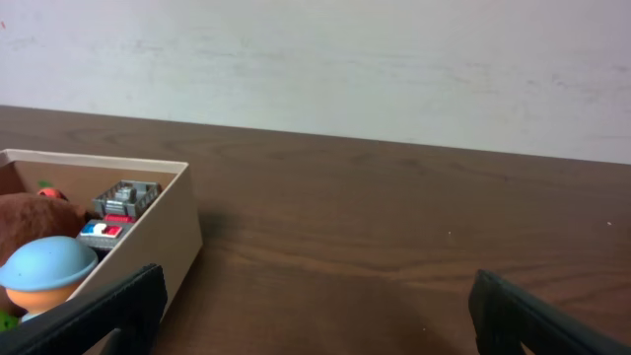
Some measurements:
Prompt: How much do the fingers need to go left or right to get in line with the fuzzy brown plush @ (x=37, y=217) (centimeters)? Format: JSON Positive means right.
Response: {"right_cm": -22}

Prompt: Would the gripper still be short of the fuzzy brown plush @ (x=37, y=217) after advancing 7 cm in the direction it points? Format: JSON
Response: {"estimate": true}

